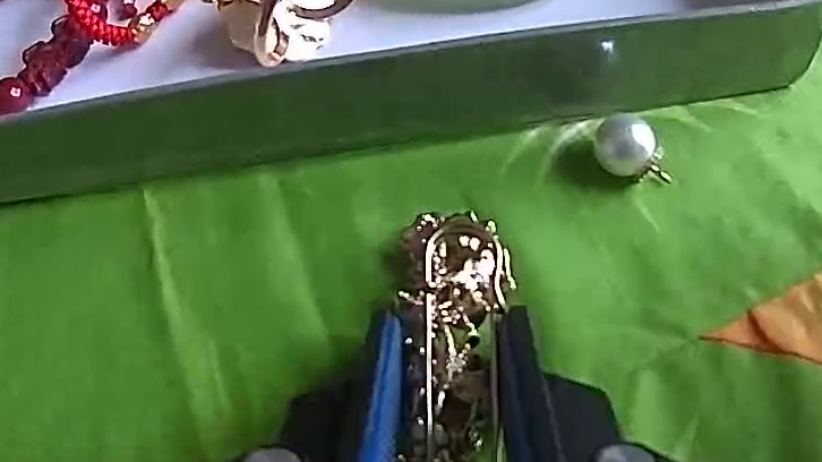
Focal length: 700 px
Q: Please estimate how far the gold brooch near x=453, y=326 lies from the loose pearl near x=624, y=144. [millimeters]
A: 54mm or so.
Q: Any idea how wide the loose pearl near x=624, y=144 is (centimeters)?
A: I'd put it at 1.5cm.
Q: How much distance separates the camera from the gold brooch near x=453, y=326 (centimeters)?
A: 12.8cm.
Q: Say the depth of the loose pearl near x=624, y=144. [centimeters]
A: Approximately 14.7cm.
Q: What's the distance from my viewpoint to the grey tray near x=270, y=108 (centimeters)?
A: 14.0cm or so.
